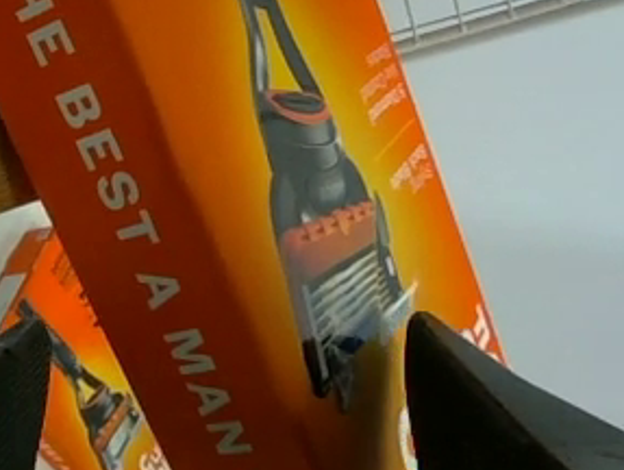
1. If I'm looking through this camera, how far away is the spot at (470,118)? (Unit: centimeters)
The camera is 53.6 cm from the spot at (470,118).
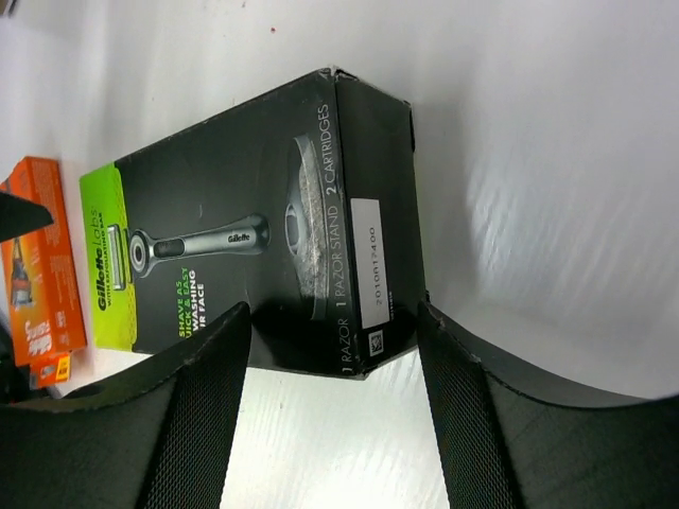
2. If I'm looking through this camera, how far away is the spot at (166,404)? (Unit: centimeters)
The camera is 7.6 cm from the spot at (166,404).
